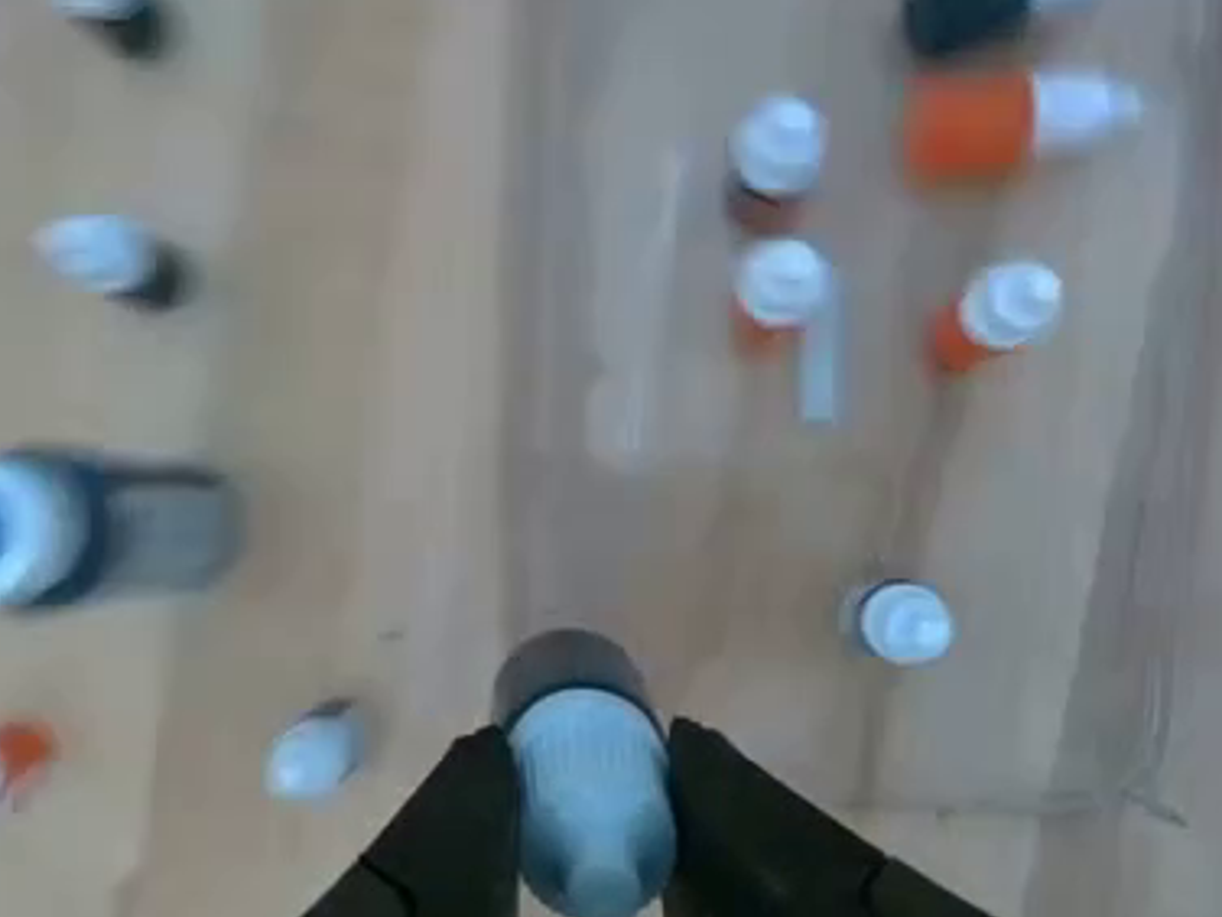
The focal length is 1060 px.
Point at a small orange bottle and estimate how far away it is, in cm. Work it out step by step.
Location: (992, 121)
Opposite edges: (903, 130), (1140, 119)
Span in the image = √((1140 - 903)² + (130 - 119)²) = 237 px
True span ≈ 5.4 cm
Distance from the camera = focal length · true span / span in the image = 1060 · 5.4 / 237 = 24.2 cm
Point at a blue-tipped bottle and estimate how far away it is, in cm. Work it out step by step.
Location: (37, 528)
Opposite edges: (52, 450), (52, 606)
Span in the image = 606 - 450 = 156 px
True span ≈ 3.0 cm
Distance from the camera = focal length · true span / span in the image = 1060 · 3.0 / 156 = 20.4 cm
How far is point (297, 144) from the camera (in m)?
0.268
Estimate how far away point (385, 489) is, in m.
0.270
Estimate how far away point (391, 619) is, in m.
0.272
